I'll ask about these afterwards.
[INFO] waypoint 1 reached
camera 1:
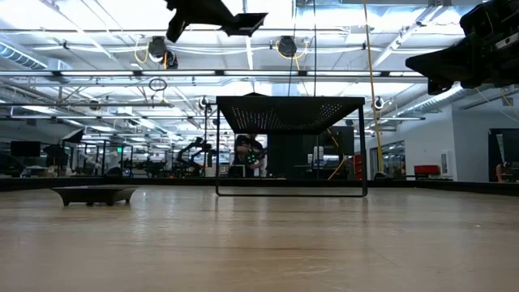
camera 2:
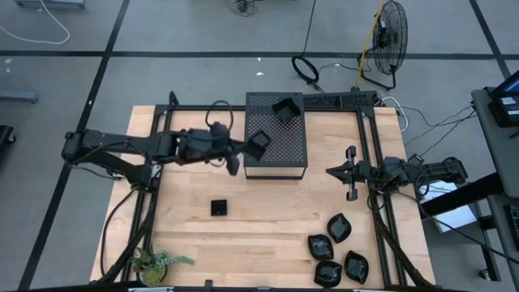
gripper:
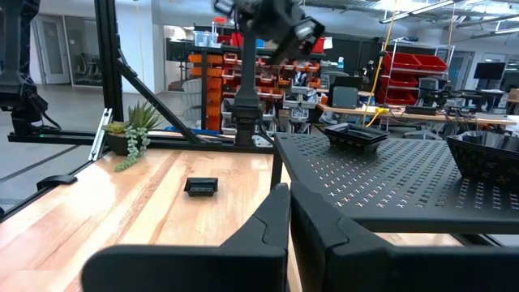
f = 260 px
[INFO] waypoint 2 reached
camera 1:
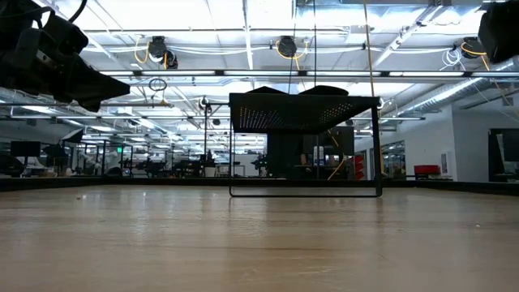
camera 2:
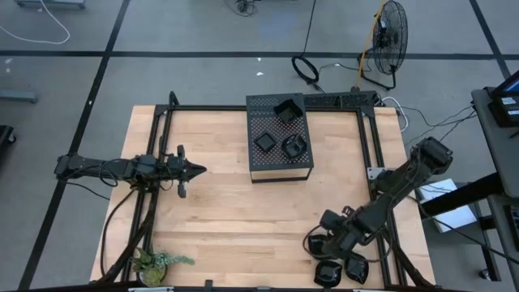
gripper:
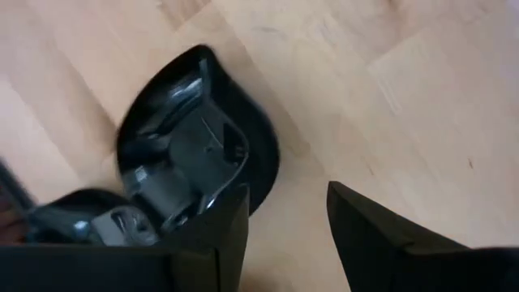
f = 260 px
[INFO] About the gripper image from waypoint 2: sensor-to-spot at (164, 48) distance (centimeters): 15.7
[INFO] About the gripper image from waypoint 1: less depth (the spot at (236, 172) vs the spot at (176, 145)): spot at (236, 172)
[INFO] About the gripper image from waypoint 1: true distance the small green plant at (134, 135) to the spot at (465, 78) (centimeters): 480.9
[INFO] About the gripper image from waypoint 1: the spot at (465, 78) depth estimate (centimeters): 390.5
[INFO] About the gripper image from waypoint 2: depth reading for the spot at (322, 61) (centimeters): 14.6
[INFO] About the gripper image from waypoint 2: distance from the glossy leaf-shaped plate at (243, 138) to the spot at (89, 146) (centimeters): 11.0
